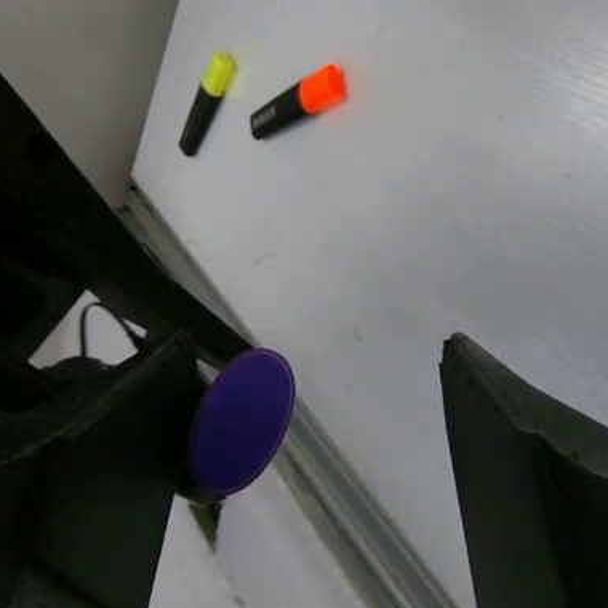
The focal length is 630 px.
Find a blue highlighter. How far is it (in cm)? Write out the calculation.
Position in the image: (240, 420)
Endpoints: (205, 493), (275, 353)
Size in the image = sqrt((275 - 205)^2 + (493 - 353)^2) = 157 px
Real size: about 2.8 cm
Distance from the camera = focal length * real size / size in the image = 630 * 2.8 / 157 = 11.2 cm
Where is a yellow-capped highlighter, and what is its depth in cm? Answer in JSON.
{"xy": [220, 72], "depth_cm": 55.3}
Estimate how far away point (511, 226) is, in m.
0.36
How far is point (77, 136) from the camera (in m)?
0.70
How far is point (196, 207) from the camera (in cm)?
61.0
